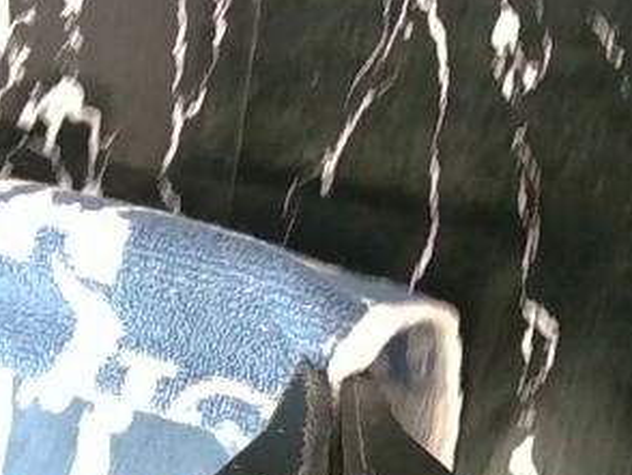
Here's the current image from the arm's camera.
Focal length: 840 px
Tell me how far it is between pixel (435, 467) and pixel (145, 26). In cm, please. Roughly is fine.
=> ~18 cm
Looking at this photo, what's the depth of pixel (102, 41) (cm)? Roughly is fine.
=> ~25 cm
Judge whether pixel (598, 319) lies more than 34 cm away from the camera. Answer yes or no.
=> no
